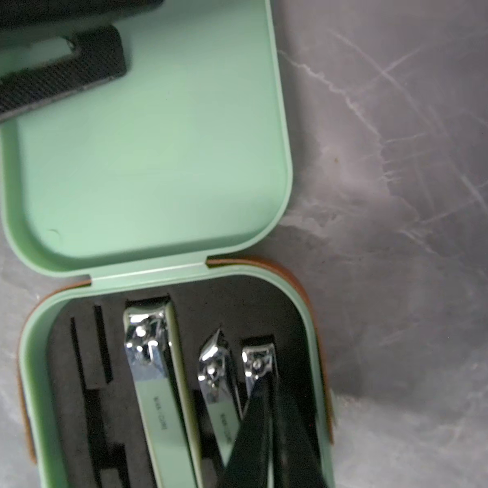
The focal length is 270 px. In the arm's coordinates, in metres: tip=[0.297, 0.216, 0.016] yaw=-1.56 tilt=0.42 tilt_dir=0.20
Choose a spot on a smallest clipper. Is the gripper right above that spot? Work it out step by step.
Smallest clipper: pixel (257, 360)
Where the gripper would land: (260, 382)
Offset right in the picture ~ -0.001 m
Offset up in the picture ~ 0.013 m
Picture right, in the arm's axes = (cos(yaw), sin(yaw)) = (cos(-1.56), sin(-1.56)) = (0.011, -1.000)
Picture up, in the arm's axes = (-sin(yaw), cos(yaw)) = (1.000, 0.011)
Move = offset right * picture right + offset up * picture up = -0.001 * (0.011, -1.000) + 0.013 * (1.000, 0.011) = (0.013, 0.001) m
New position = tip + move = (0.297, 0.216) + (0.013, 0.001) = (0.310, 0.217) m
Distance to move = sqrt(0.013**2 + 0.001**2) = 0.013 m
Lined up (within 0.02 m)? 0.013 < 0.02, so yes
